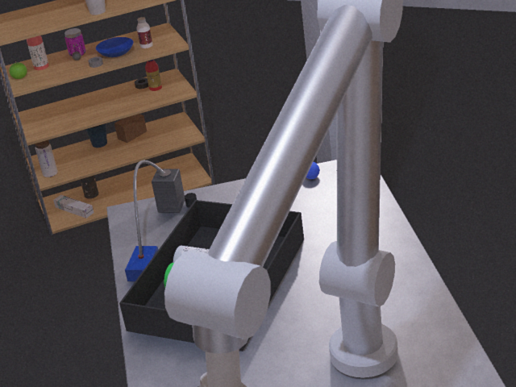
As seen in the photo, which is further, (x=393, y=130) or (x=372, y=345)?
(x=393, y=130)

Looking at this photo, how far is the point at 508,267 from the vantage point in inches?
134.53

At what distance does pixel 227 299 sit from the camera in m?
1.26

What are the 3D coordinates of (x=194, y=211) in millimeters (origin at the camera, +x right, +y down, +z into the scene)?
(-146, 42, 2267)

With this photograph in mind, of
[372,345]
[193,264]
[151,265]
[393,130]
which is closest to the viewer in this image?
[193,264]

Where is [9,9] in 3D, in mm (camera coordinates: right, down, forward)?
(-1543, -1143, 6096)

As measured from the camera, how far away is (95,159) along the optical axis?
395.7cm

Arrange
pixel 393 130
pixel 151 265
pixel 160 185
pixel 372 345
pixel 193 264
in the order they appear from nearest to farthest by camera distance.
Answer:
1. pixel 193 264
2. pixel 372 345
3. pixel 151 265
4. pixel 160 185
5. pixel 393 130

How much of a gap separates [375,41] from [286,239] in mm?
649

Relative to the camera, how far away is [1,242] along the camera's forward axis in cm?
392.6

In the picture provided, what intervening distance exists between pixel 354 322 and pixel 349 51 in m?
0.54

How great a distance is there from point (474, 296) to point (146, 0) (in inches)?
63.07

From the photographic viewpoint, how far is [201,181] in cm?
410.9

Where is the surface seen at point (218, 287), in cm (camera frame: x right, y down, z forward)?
(-5.1, 12.1, 126.6)

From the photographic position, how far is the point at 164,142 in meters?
4.01

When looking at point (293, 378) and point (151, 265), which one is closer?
point (293, 378)

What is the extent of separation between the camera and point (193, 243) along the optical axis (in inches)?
88.75

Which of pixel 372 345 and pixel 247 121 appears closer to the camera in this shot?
pixel 372 345

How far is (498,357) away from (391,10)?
178.3 centimetres

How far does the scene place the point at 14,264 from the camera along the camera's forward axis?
12.429 feet

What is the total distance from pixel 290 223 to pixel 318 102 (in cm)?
79.0

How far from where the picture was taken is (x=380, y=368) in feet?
5.97

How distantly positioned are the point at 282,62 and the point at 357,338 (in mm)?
3322
